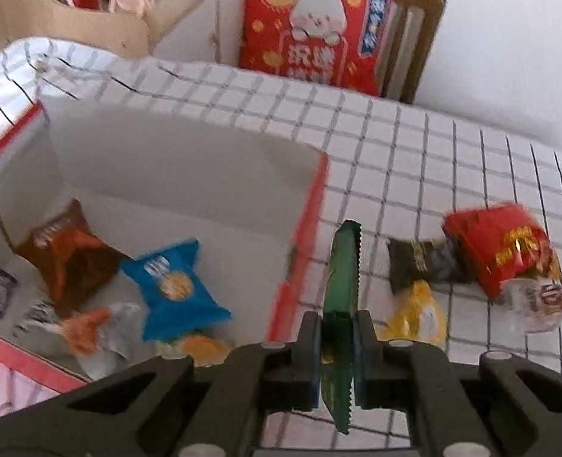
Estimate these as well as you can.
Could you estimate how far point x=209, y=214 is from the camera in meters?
0.42
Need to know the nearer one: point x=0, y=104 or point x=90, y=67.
point x=0, y=104
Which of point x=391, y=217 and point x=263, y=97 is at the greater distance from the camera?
point x=263, y=97
